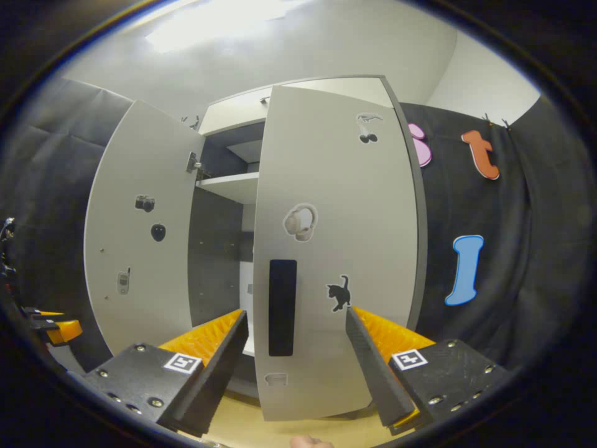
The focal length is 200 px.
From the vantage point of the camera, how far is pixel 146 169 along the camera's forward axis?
304mm

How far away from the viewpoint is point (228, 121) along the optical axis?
43.7 centimetres

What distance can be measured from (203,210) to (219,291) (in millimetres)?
299

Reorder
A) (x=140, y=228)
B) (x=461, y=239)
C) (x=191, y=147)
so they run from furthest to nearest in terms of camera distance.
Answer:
(x=461, y=239)
(x=191, y=147)
(x=140, y=228)

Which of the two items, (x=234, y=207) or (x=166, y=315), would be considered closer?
(x=166, y=315)

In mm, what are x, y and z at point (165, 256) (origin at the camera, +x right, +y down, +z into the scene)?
(-299, 81, 368)

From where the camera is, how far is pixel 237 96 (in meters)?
0.453

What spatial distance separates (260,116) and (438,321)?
0.963 m

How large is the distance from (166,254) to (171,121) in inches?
13.90

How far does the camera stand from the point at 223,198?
0.603 m

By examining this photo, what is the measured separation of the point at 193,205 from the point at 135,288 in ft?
0.926

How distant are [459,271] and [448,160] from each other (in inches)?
18.72

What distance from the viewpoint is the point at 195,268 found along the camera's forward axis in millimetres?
475

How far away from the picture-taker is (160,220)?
0.356m

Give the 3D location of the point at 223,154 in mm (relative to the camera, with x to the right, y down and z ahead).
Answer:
(-237, -254, 565)

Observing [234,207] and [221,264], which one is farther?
[234,207]

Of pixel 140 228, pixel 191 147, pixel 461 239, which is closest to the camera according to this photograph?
pixel 140 228

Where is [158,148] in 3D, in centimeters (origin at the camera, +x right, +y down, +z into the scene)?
(-30.0, -18.8, 32.1)

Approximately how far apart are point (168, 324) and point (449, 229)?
35.78 inches

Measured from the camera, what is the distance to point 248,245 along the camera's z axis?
2.348 ft

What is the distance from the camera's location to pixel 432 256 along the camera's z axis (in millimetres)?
576

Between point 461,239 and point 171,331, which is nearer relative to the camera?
point 171,331

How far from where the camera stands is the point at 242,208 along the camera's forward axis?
0.717 m
